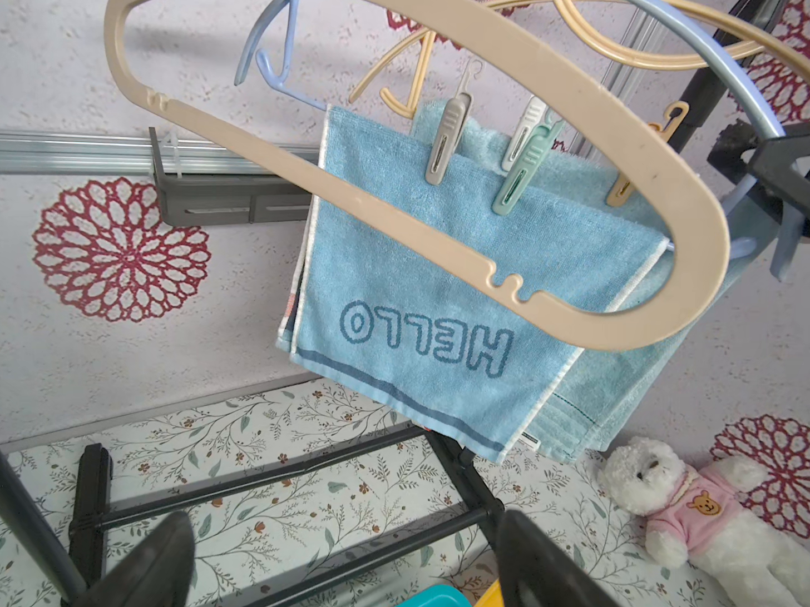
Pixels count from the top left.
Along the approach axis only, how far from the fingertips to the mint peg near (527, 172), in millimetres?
around 222 millimetres
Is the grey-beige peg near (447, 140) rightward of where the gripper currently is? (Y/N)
Y
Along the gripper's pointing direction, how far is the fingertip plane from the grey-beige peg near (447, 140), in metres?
around 0.250 metres
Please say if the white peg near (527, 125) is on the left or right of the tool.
right
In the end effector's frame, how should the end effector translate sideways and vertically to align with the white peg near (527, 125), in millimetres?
right: 129 millimetres / up: 83 millimetres
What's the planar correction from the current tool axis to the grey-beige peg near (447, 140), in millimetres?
right: 74 millimetres / up: 73 millimetres
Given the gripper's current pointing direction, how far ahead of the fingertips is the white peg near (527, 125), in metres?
around 0.239 metres
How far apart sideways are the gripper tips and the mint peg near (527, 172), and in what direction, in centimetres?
right: 12.8 centimetres
